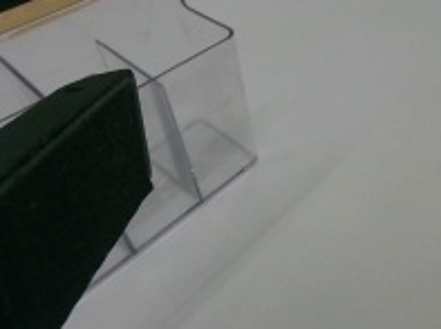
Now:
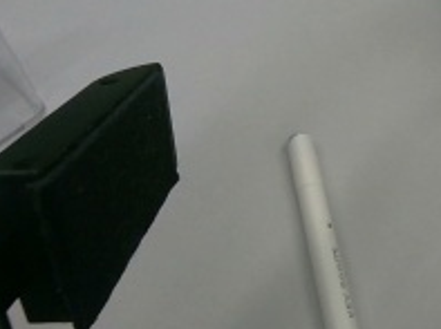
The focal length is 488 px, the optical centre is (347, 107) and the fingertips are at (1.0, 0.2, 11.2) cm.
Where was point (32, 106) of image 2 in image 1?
[248, 155]
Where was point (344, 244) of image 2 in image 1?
out of view
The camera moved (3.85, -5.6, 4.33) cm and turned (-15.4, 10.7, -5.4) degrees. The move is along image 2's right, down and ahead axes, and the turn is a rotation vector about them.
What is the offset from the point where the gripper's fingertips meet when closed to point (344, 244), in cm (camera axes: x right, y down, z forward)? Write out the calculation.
Match in image 1: out of view, so can't triangulate
Estimated depth ≈ 21.7 cm
Right of the camera = (x − centre x) × depth ÷ focal length = (344 − 347) × 21.7 ÷ 488 = -0.1 cm
Down from the camera = (y − centre y) × depth ÷ focal length = (244 − 107) × 21.7 ÷ 488 = 6.1 cm
Offset = (right, down, depth) − fingertips = (-0.1, 6.1, 21.7) − (1.0, 0.2, 11.2) = (-1.1, 5.9, 10.5) cm
If I closed now, would that point be between the fingertips? no
